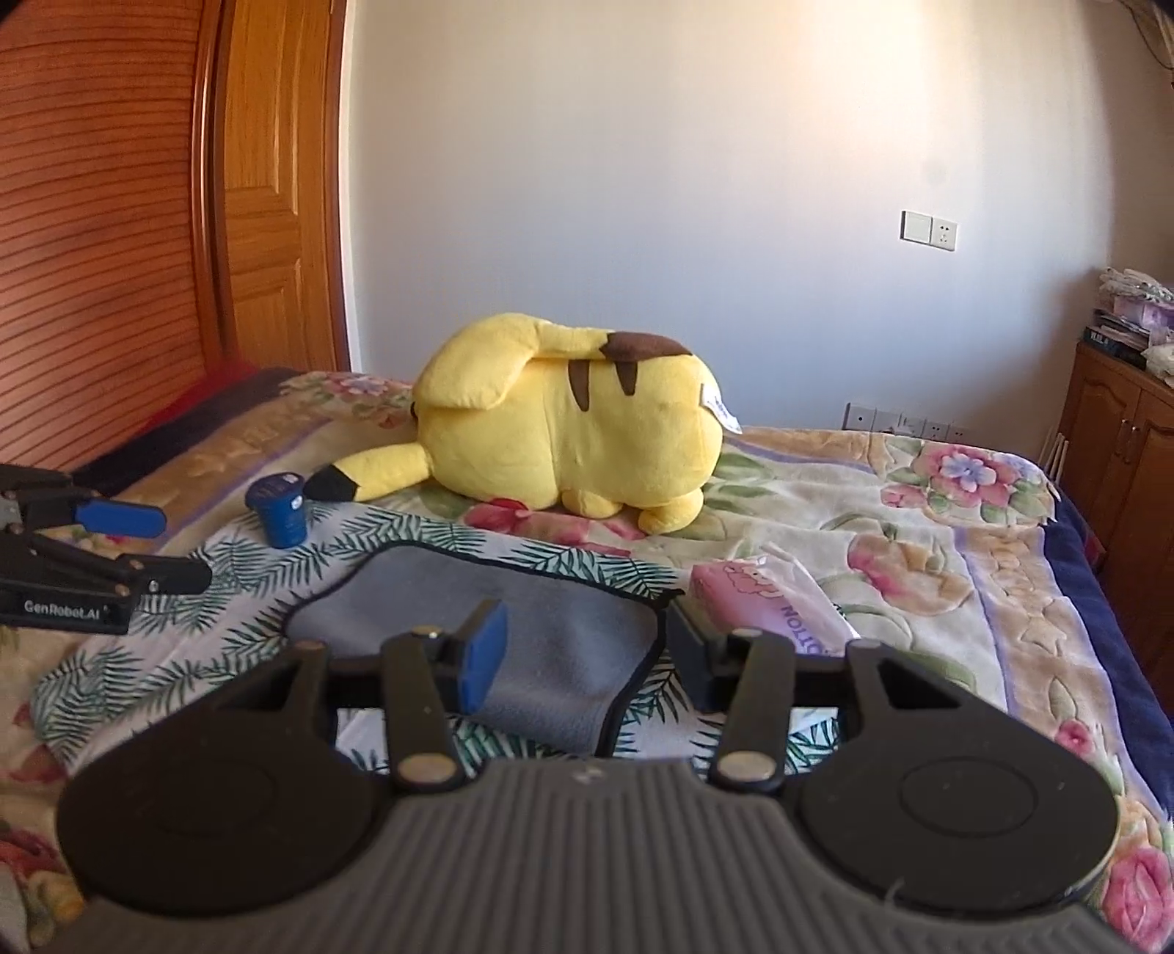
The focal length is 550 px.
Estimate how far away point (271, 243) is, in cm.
138.9
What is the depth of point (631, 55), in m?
1.213
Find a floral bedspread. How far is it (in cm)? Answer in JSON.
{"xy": [923, 538], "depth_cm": 59.9}
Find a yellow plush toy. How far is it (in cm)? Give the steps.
Position in the image: (536, 412)
Endpoints: (516, 499), (535, 318)
Size in pixels = √((535 − 516)² + (499 − 318)²) = 182 px
Real size ≈ 21.8 cm
Distance from the camera = focal length × real size / size in pixels = 550 × 21.8 / 182 = 65.9 cm
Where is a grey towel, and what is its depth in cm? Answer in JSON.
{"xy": [585, 643], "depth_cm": 41.4}
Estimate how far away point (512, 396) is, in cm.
62.1
